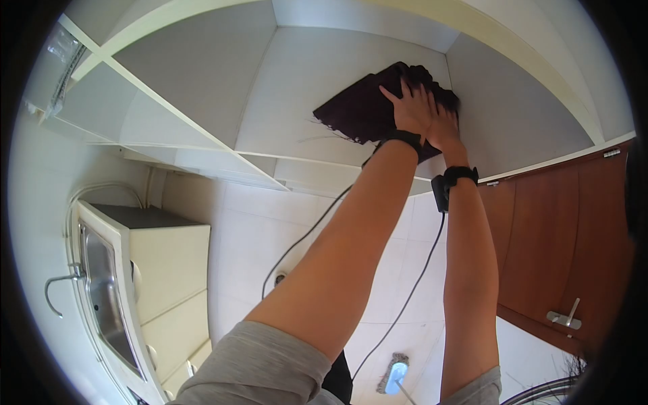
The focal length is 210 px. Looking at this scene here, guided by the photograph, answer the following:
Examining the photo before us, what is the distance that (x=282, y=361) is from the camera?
4.02 inches

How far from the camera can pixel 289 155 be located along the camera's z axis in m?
0.39

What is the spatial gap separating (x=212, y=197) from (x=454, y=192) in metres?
1.21

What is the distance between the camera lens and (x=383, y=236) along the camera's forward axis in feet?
0.60

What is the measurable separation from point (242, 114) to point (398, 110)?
31.8cm

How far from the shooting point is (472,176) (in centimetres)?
27.8

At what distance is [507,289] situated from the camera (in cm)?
67.3

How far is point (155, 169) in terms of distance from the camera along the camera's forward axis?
3.237 ft

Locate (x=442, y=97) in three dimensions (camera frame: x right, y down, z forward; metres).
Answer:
(0.266, -0.215, 0.387)

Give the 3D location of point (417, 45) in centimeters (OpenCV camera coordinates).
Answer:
(23.6, -37.8, 40.1)

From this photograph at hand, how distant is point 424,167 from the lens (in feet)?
1.27

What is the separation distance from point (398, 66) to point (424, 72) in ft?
0.22

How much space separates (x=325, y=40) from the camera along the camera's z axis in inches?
15.88

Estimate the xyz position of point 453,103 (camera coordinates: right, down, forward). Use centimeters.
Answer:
(29.9, -20.5, 38.8)

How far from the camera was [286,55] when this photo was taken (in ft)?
1.32

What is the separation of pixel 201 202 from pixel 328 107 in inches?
42.01

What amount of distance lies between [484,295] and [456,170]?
7.86 inches
